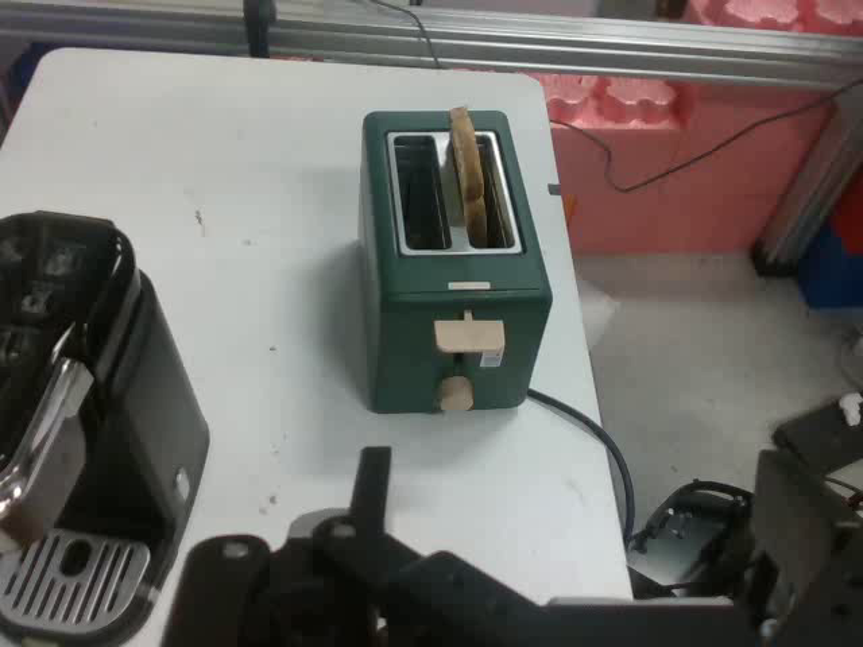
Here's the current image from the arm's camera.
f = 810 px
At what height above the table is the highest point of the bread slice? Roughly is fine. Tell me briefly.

Its top is 21 centimeters up.

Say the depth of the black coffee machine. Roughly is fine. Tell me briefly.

I'd say 49 centimeters.

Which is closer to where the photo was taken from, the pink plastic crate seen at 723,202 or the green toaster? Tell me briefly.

The green toaster, I think.

